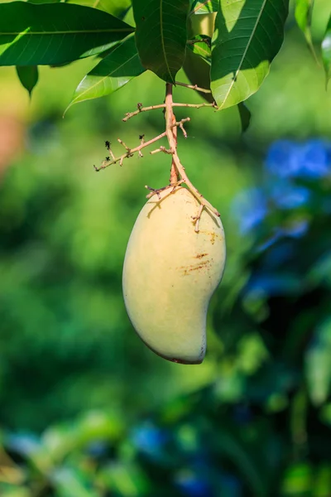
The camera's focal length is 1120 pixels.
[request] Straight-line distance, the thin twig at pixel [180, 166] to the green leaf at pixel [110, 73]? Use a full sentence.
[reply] The 3D distance between the thin twig at pixel [180, 166] and the green leaf at pixel [110, 73] comes to 8.6 centimetres.
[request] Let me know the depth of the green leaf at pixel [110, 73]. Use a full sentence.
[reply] The green leaf at pixel [110, 73] has a depth from the camera of 79.5 centimetres.
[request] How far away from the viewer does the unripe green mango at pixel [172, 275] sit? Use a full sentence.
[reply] The z-distance from the camera to the unripe green mango at pixel [172, 275] is 77.1 centimetres.
